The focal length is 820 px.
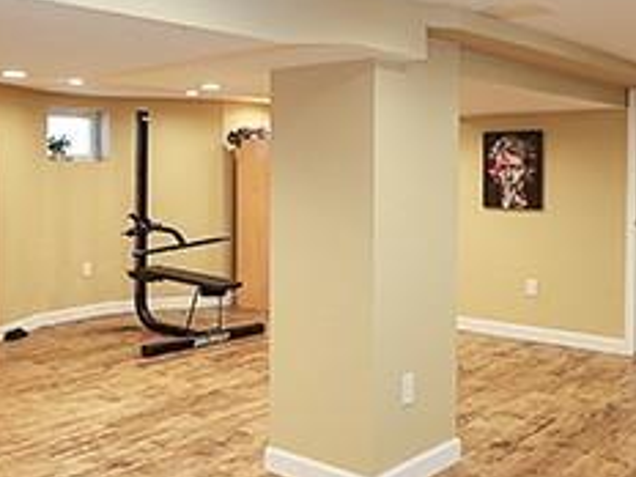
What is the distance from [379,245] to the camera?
141 inches

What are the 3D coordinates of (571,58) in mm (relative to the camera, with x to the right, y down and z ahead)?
(1386, -1009, 4840)

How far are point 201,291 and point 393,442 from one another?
11.1 ft

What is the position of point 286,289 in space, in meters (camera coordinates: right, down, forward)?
(-0.16, 0.23, 3.83)

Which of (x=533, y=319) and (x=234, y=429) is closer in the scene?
(x=234, y=429)

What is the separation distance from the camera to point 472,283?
7413 mm

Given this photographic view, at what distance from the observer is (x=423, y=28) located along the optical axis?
3.53 meters

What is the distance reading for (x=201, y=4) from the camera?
243 centimetres

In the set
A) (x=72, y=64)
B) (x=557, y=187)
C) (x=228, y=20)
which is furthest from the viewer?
(x=557, y=187)

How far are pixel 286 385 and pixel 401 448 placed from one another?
58 centimetres

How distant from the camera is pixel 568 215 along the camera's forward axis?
694cm

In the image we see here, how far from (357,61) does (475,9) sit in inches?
24.1

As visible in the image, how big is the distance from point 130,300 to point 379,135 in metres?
4.85

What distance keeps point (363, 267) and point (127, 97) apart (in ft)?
15.0

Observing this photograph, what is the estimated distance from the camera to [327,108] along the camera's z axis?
3.64 m

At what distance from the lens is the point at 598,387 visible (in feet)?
18.7

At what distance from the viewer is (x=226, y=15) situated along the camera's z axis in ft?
8.31

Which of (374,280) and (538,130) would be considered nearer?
(374,280)

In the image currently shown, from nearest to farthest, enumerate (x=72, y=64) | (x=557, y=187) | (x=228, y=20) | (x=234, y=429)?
(x=228, y=20) < (x=72, y=64) < (x=234, y=429) < (x=557, y=187)

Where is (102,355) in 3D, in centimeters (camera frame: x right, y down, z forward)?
(-164, 88, 608)

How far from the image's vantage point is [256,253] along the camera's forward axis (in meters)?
8.14

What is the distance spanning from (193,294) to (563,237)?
3.29 meters
